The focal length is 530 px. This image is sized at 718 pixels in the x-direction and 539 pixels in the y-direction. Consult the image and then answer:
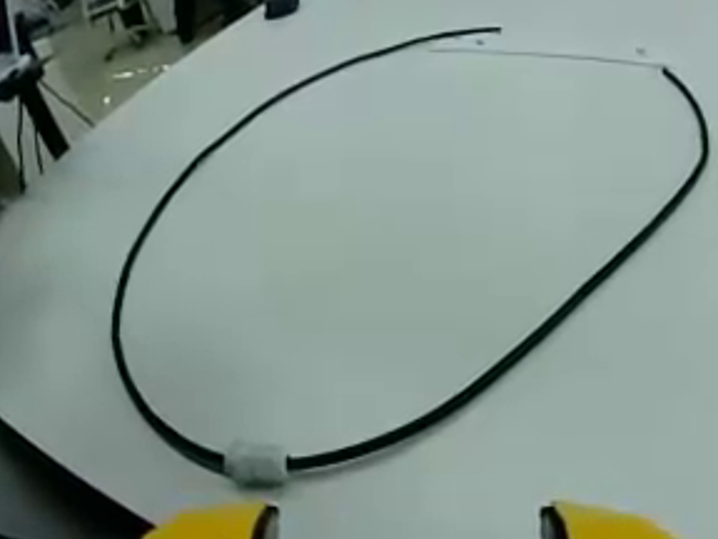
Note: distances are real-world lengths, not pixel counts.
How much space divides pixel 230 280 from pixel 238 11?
3.85 meters

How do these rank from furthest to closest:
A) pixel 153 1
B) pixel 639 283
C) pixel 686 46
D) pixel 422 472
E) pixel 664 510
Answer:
pixel 153 1 > pixel 686 46 > pixel 639 283 > pixel 422 472 > pixel 664 510

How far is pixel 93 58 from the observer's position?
14.398ft

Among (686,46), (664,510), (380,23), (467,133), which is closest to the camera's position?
(664,510)

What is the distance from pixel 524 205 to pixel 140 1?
16.385 ft

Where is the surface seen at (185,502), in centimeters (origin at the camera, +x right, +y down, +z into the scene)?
(-9.5, 12.2, 25.0)

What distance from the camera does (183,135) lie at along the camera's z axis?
1.880ft

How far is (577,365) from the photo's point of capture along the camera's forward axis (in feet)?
0.84

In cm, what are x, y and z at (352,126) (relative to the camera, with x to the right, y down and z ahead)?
(-0.8, -13.7, 49.3)

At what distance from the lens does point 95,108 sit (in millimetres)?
3330

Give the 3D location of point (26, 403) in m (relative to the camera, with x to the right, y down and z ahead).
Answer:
(-0.251, 0.096, 0.327)

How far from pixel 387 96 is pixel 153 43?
4.60 metres

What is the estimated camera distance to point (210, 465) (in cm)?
26.5

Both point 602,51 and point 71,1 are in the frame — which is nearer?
point 602,51

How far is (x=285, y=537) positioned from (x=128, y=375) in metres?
0.16

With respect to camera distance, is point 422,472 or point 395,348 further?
point 395,348

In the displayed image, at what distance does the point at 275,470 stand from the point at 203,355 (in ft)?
0.35

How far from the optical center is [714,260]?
281 millimetres

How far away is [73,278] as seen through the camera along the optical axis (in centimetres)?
42.3

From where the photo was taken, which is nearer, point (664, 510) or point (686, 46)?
point (664, 510)

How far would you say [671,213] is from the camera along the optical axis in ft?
1.05

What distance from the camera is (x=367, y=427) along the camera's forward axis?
0.26 metres

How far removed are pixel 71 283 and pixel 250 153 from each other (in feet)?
0.69
